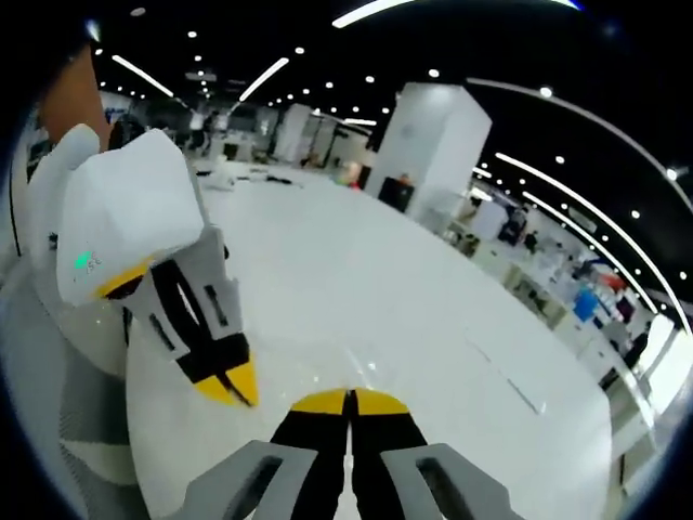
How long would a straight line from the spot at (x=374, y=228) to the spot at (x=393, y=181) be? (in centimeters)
I'd say 180.9 centimeters.
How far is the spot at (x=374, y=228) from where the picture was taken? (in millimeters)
Depth: 854 millimeters.
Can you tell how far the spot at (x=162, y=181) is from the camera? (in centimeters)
Maybe 6.5 centimeters.
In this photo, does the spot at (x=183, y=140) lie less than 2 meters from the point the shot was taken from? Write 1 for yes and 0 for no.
0
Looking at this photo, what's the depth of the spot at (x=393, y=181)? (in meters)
Roughly 2.377 meters from the viewpoint.
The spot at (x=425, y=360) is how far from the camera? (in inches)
The depth is 13.5 inches.
